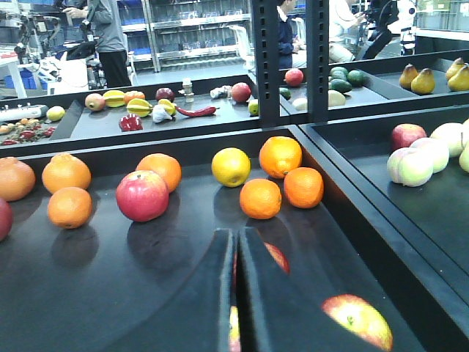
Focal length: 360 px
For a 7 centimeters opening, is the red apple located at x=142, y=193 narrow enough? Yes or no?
No.
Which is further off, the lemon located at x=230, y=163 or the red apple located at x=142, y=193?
The lemon.
